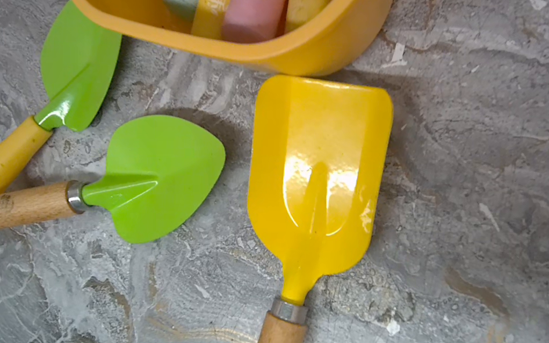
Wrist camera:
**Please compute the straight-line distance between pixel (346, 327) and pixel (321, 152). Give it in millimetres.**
about 84 millimetres

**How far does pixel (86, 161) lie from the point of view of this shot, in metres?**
about 0.285 metres

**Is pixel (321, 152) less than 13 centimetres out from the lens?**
no

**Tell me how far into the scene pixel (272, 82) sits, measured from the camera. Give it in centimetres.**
about 19.5 centimetres

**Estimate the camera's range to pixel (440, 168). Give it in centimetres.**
about 17.9 centimetres

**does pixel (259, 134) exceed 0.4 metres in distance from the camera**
no

